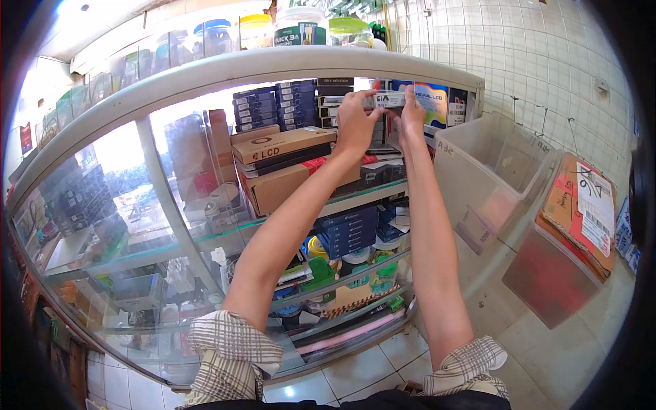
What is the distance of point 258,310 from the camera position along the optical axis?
7.87 inches

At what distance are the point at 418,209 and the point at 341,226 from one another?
9.00 inches

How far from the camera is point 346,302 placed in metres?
0.759

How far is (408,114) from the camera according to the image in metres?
0.320

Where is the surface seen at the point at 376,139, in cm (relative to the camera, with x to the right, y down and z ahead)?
(14.6, -16.8, 58.1)

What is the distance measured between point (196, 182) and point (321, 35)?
0.429m

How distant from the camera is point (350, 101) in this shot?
305 millimetres

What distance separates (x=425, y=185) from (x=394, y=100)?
0.174m

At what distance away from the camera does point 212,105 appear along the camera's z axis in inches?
13.28

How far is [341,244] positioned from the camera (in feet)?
1.673

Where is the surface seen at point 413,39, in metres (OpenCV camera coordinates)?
(0.287, -0.519, 0.497)

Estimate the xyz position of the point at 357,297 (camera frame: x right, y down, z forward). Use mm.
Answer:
(131, 409, 787)

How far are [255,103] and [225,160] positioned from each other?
0.424 ft

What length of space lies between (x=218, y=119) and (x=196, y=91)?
0.182 meters

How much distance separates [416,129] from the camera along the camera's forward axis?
0.997 feet

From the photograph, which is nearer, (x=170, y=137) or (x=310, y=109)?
(x=170, y=137)

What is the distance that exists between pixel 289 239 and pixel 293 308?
44.9 centimetres

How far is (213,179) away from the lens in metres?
0.370

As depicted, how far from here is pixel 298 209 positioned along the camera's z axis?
0.851 ft
